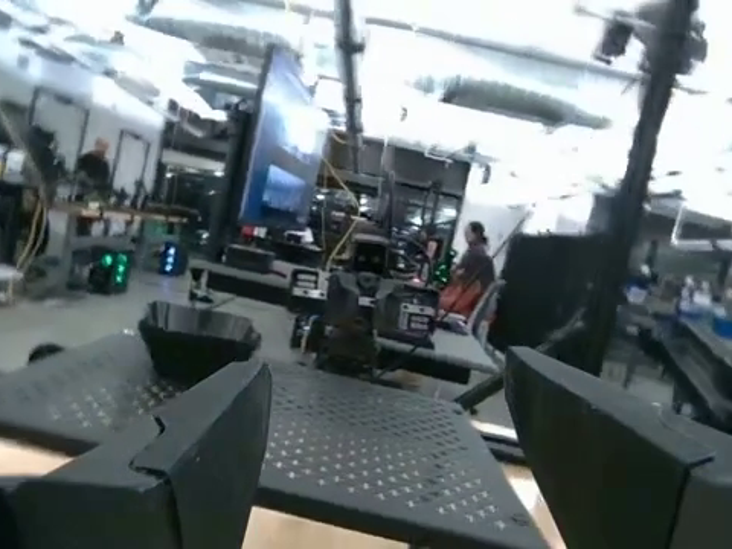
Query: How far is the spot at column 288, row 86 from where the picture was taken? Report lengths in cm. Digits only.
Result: 141
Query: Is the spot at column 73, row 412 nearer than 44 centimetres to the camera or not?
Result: yes
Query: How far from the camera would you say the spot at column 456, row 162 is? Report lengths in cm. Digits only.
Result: 461
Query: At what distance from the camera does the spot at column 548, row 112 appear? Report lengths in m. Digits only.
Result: 4.48
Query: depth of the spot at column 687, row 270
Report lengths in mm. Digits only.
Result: 4181
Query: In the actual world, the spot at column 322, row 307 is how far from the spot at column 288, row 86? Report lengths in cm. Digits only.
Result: 101
